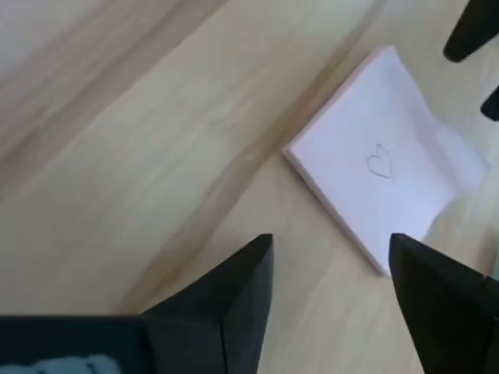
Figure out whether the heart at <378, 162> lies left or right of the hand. Right, I think.
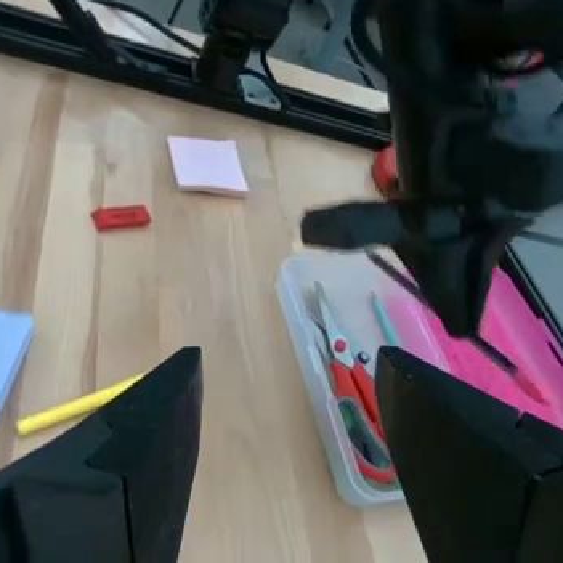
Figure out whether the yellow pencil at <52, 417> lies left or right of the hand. Left, I think.
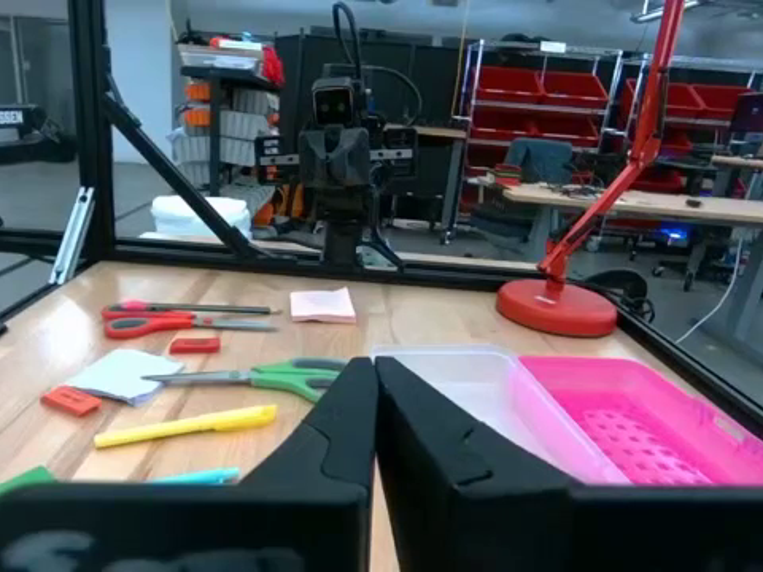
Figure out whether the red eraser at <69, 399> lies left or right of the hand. Left, I think.
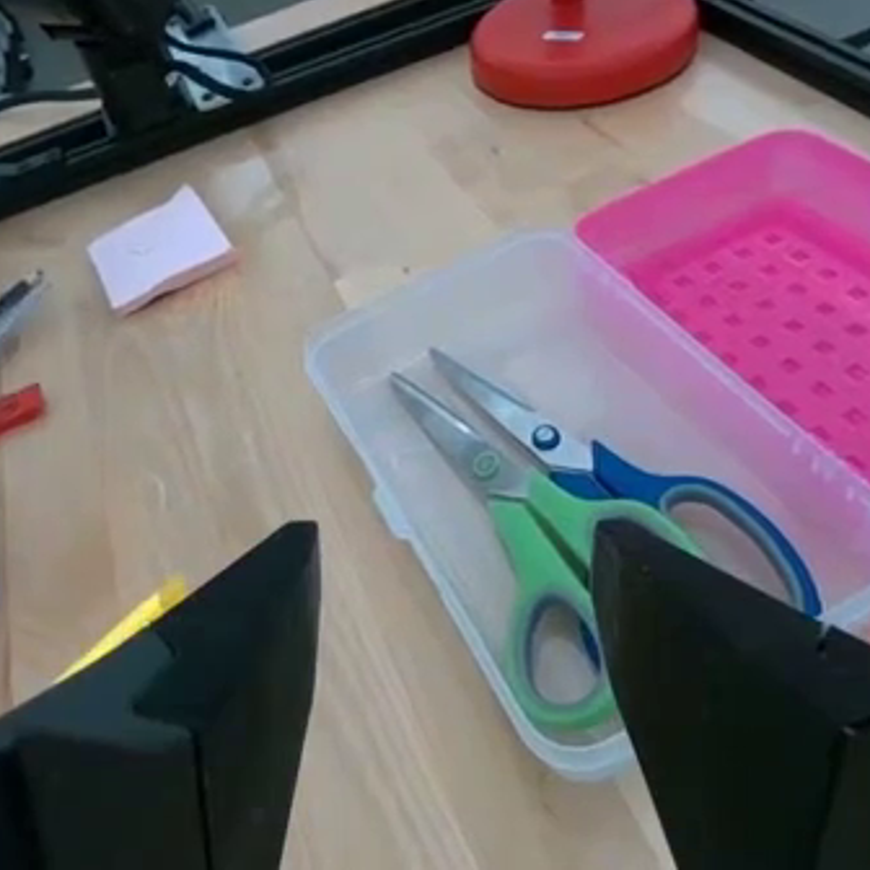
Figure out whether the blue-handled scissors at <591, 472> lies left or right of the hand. Right, I think.
